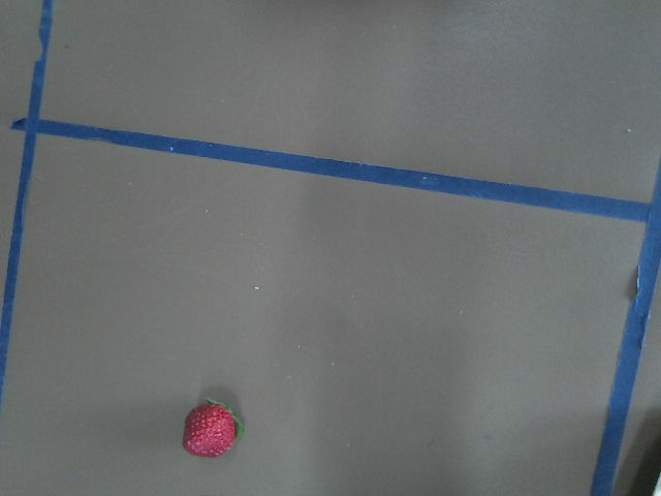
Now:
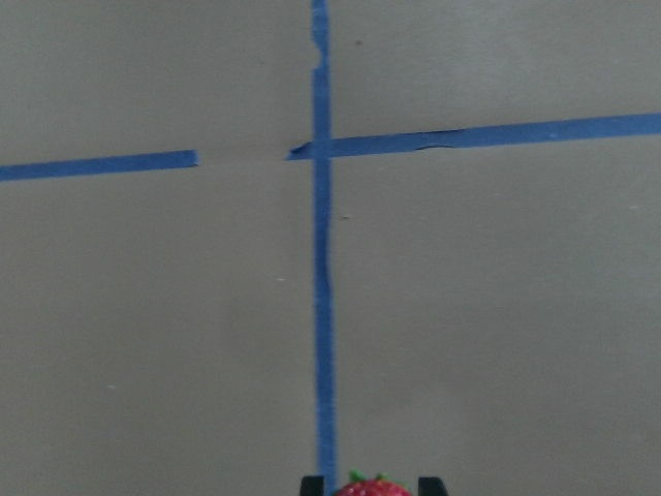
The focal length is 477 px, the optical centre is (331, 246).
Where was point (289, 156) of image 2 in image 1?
[12, 126]
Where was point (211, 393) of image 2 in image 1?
out of view
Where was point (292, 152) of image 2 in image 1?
[14, 123]
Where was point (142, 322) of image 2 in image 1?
out of view
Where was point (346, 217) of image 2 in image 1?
[40, 179]
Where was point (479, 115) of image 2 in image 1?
[129, 123]
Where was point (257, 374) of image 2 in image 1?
out of view
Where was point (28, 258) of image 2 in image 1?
out of view
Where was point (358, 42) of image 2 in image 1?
[67, 46]
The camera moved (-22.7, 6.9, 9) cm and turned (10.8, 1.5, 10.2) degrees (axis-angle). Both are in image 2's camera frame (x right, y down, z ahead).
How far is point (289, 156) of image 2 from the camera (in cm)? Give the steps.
Same point in image 1: (12, 126)
Lens distortion: small
Without the rotation = (12, 126) rotated by (-10.8, -1.5, -10.2) degrees = (-9, 275)
Parallax in x = -9 - 289 = -298 px
Pixels from centre = -9 - 331 = -340 px
Depth = (focal length · move right - pixels from centre · move ahead) / parallax = (477 · (-22.7) - (-340) · 9) / (-298) = (-10827.9 - (-3060)) / (-298) = -7767.9 / (-298) = 26.1 cm
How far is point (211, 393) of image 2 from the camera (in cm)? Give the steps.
Same point in image 1: out of view, so can't triangulate
Estimated depth ≈ 25.9 cm
